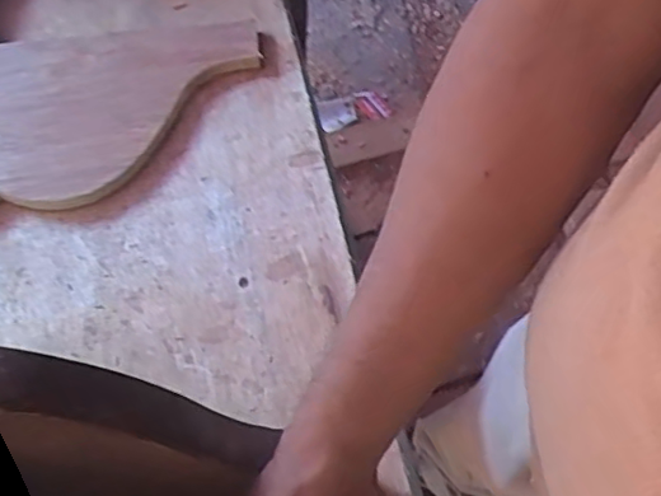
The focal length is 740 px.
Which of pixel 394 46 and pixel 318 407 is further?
pixel 394 46

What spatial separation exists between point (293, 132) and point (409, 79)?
0.981m

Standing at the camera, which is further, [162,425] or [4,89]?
[4,89]

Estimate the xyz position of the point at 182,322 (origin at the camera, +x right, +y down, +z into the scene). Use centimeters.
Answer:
(-10.7, 5.4, 53.8)

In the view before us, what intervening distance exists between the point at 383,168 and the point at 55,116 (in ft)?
2.881

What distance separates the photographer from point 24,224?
583 millimetres

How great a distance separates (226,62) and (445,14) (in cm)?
109.7

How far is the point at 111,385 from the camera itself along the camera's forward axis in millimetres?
314

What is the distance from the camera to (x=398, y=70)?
5.126ft

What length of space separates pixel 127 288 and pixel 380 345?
0.289m

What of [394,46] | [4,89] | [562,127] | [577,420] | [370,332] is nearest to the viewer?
[577,420]

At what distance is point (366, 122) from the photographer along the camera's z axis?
1.477 metres

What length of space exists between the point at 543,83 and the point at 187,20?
0.457m

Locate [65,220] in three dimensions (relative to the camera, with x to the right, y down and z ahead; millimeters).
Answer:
(-208, -22, 587)

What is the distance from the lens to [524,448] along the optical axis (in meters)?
0.464

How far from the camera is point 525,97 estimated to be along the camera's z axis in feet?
0.964

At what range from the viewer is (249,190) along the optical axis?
59.3 centimetres

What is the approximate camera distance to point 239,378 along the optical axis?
0.521m

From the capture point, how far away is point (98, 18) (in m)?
0.671

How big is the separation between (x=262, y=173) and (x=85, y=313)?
17.3 centimetres

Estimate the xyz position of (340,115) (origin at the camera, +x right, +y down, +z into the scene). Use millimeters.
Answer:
(19, -267, 1493)

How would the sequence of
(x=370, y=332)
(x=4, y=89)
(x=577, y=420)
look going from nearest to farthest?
(x=577, y=420), (x=370, y=332), (x=4, y=89)

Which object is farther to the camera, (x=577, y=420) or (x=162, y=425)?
(x=162, y=425)
